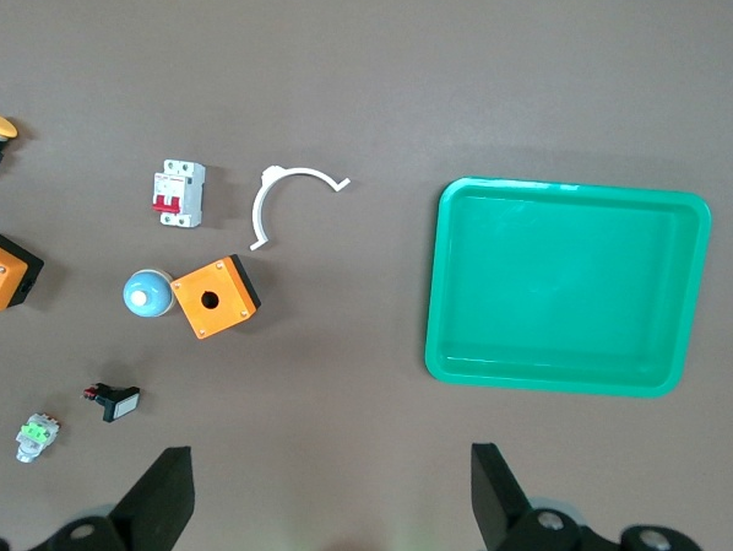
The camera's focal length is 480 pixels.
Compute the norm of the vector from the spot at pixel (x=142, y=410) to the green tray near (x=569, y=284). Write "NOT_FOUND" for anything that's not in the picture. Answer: ~23.9 inches
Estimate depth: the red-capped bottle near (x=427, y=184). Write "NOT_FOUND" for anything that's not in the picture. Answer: NOT_FOUND
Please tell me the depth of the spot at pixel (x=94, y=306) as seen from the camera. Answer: ~25.1 inches
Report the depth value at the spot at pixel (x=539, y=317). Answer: ~24.6 inches
